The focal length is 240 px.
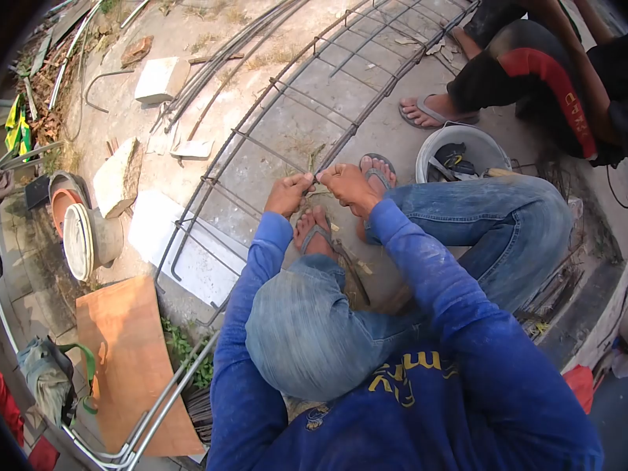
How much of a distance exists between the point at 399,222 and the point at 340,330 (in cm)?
20.9

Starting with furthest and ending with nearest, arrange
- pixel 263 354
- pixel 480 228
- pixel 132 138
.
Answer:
pixel 132 138
pixel 480 228
pixel 263 354

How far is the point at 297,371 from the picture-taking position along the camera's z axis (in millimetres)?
197

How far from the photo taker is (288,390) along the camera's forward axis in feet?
0.672

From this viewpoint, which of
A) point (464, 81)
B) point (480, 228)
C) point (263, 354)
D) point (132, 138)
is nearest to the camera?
point (263, 354)

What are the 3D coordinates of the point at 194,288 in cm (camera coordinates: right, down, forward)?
(-36.9, 15.8, 66.2)

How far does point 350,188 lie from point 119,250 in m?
0.910

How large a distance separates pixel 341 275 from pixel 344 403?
1.172 ft

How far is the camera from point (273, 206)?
44.3cm

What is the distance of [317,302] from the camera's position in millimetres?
241

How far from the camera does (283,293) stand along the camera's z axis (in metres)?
0.252

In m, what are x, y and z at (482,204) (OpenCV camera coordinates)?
(0.266, -0.054, 0.315)

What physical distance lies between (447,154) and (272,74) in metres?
0.570

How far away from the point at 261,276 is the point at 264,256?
36 millimetres

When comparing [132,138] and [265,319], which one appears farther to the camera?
[132,138]

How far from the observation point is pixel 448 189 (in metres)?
0.394

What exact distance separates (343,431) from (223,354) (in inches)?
8.67

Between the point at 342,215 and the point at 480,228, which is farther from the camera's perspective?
the point at 342,215

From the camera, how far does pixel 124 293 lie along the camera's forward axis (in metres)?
0.711

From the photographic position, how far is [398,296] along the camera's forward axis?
0.579 m

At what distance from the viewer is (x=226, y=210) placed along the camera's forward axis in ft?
2.346

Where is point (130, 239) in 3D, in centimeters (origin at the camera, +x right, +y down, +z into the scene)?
(-64.9, 0.2, 66.6)
